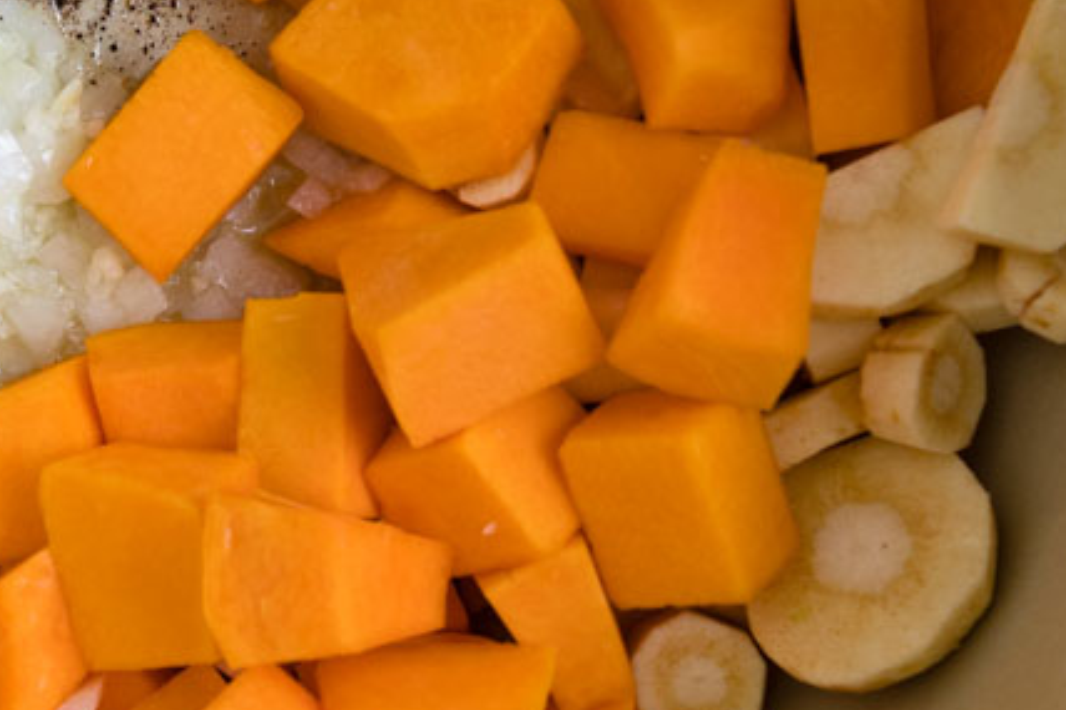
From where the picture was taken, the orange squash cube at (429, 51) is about 337 mm away.
